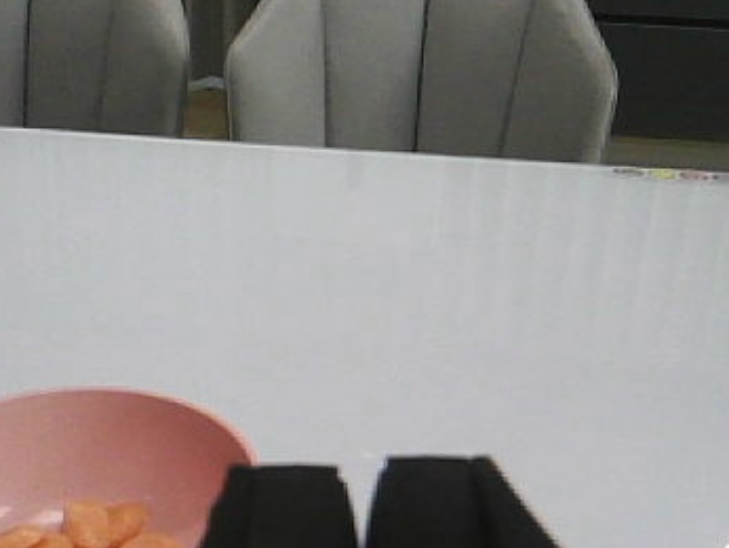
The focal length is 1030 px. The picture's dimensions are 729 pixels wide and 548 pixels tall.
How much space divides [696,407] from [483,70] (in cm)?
76.7

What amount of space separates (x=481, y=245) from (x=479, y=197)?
3.82 inches

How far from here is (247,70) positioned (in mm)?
1173

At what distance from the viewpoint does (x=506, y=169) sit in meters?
0.854

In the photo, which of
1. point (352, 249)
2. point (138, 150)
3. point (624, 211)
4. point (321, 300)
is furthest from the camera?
point (138, 150)

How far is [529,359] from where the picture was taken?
1.836 feet

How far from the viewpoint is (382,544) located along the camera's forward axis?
101mm

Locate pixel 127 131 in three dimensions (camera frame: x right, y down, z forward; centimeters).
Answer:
(-28.9, -17.3, 125.3)

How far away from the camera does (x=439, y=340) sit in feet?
1.887

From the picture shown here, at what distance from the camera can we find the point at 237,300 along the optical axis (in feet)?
1.994

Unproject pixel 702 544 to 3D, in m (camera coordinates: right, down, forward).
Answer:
(0.136, 0.109, 0.423)

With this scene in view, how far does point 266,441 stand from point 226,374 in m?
0.067

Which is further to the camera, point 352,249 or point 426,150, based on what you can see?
point 426,150

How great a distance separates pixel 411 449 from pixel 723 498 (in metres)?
0.136

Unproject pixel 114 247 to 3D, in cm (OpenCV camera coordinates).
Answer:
(-16.3, -1.7, 67.2)

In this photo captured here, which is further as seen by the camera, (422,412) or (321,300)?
(321,300)

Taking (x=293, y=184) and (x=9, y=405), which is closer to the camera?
(x=9, y=405)

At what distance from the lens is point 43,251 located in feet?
2.163

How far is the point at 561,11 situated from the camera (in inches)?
46.02

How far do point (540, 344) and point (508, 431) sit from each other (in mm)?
96

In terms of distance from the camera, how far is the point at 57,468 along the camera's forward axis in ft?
1.297

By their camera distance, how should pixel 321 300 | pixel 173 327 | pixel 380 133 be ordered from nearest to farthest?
1. pixel 173 327
2. pixel 321 300
3. pixel 380 133

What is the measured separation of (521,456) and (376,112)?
831 mm
